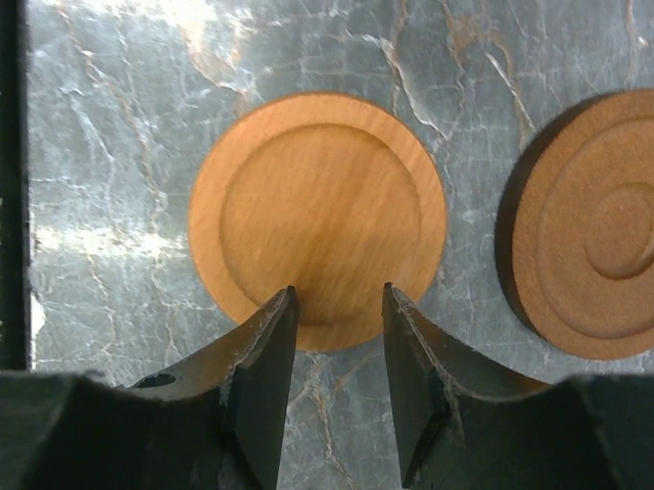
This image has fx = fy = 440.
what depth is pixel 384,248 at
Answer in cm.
approximately 15.4 centimetres
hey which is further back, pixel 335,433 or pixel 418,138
pixel 335,433
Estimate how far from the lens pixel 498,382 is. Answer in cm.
approximately 6.9 centimetres
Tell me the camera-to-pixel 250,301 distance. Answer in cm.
approximately 15.2 centimetres
